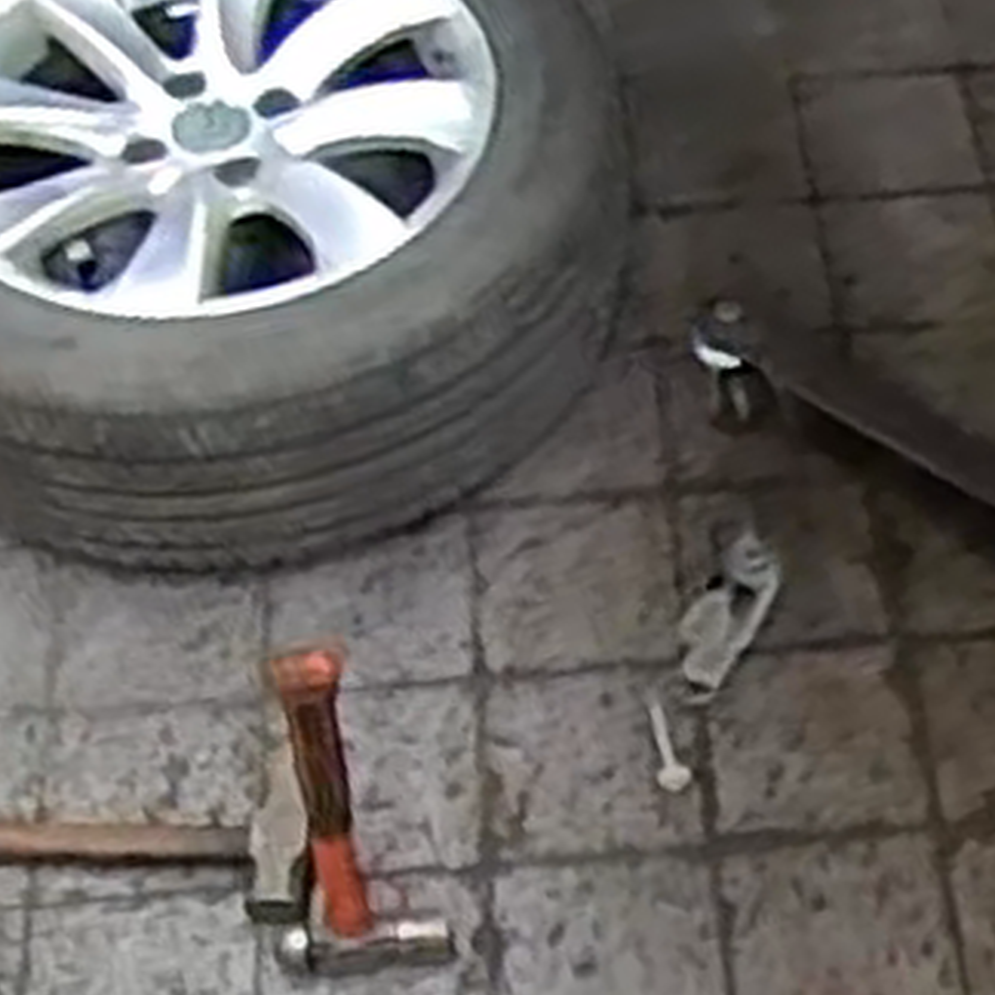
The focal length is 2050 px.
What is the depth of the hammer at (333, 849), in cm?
120.4
